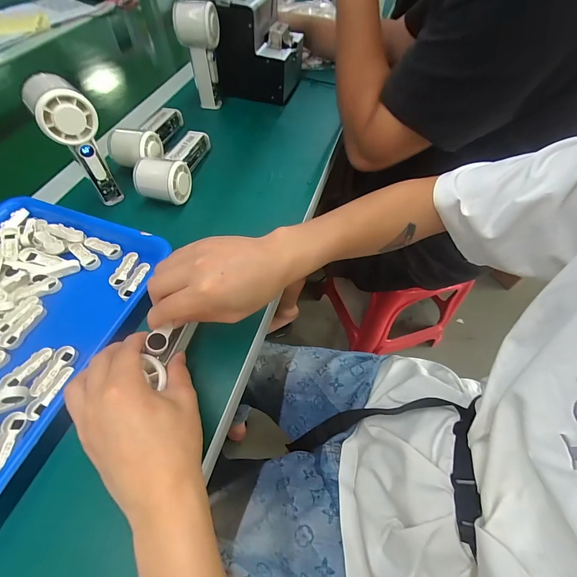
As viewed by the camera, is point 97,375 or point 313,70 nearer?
point 97,375

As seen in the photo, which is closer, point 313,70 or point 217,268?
point 217,268

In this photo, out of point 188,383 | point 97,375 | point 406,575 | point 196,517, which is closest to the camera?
point 196,517

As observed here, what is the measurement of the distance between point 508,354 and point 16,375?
1.569 ft

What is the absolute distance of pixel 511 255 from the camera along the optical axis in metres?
0.302

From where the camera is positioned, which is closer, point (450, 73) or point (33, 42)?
point (450, 73)

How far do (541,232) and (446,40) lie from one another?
238 millimetres

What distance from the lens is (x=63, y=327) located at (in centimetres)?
33.3

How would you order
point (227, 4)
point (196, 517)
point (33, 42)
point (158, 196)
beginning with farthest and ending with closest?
1. point (33, 42)
2. point (227, 4)
3. point (158, 196)
4. point (196, 517)

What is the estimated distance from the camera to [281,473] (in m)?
0.449

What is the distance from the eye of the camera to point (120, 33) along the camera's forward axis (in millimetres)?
973

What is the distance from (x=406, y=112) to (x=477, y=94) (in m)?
0.076

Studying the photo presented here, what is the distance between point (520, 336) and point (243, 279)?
26.5 centimetres

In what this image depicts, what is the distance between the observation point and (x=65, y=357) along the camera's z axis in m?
0.311

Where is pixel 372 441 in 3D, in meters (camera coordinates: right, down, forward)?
(0.116, 0.211, 0.427)

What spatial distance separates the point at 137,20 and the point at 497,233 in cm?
133.8

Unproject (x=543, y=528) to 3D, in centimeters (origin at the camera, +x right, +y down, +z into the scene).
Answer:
(20.3, 19.1, 24.8)

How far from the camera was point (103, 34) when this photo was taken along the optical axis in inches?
36.73

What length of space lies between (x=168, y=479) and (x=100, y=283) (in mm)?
262

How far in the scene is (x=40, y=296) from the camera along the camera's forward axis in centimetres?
34.3

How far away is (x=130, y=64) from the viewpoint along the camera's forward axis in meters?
1.081

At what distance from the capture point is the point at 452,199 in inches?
12.37

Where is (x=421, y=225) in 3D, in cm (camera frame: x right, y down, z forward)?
(14.7, -7.0, 33.5)
